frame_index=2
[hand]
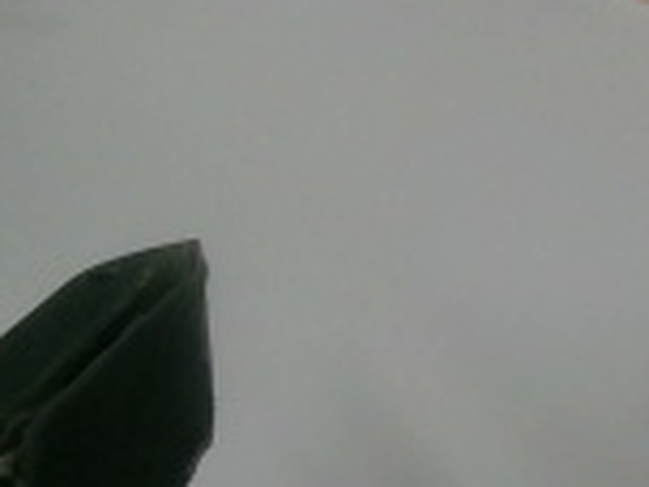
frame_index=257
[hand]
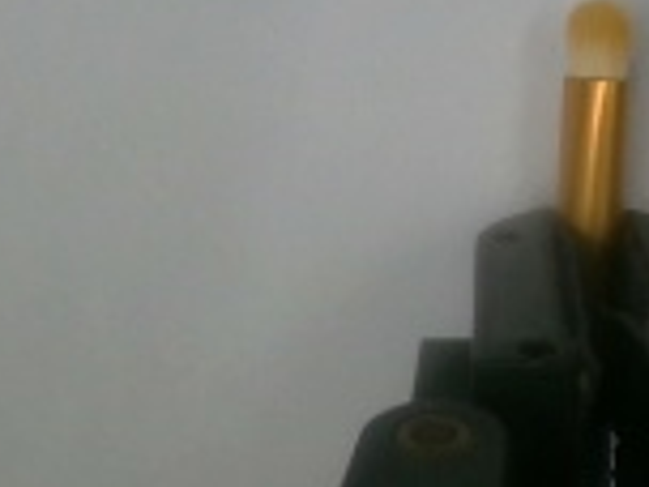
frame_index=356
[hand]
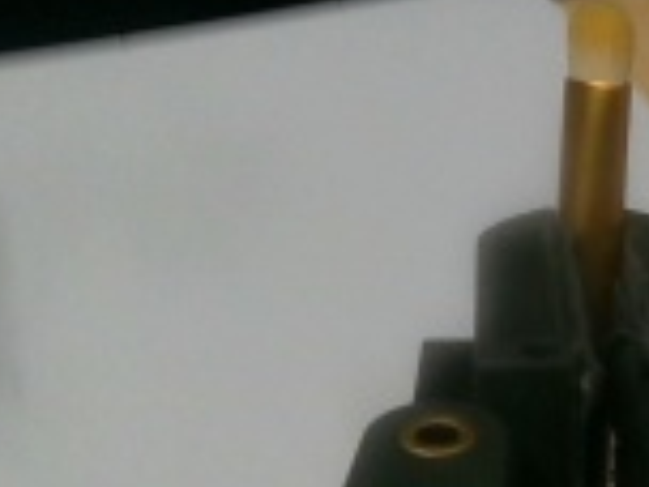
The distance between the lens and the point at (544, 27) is 53.8 cm.
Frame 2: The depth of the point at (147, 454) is 8.5 cm.
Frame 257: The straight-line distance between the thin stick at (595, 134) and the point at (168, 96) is 4.9 cm.
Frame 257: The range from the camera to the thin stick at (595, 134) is 10.1 cm.
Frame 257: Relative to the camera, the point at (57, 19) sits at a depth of 11.2 cm.
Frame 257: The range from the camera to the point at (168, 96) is 11.2 cm.
